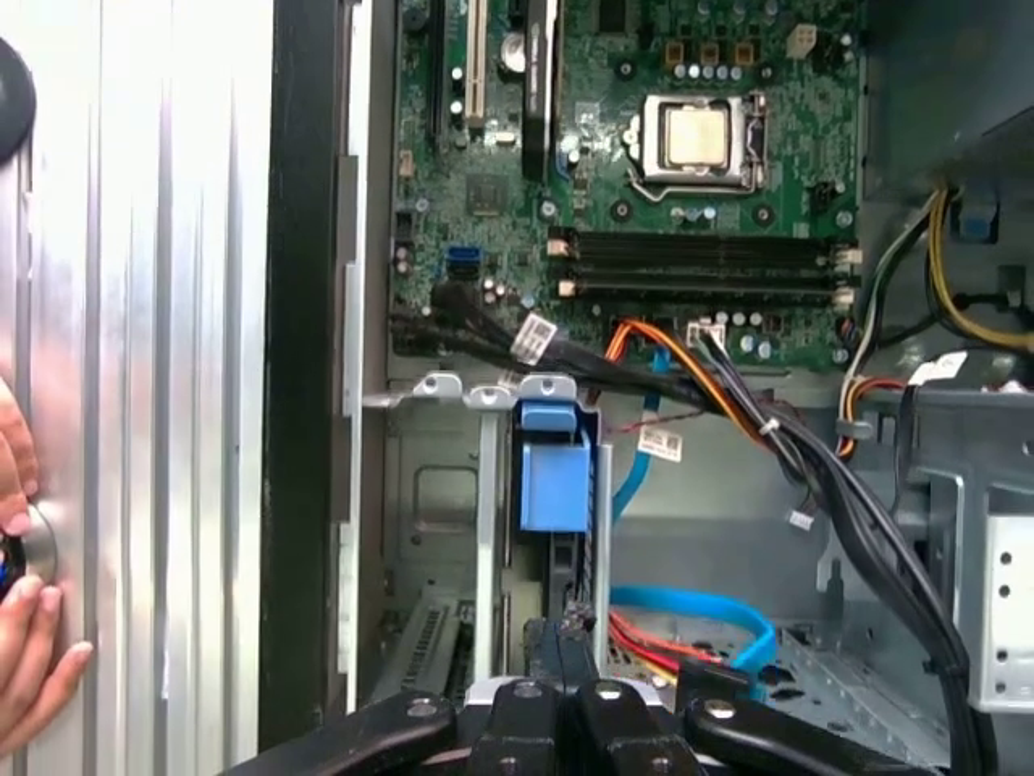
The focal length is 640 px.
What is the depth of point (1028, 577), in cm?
19.3
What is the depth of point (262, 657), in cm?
18.2
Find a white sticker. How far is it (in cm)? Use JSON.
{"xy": [537, 332], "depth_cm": 26.5}
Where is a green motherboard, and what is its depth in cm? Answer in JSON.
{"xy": [781, 60], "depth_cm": 33.5}
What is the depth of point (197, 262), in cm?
35.6
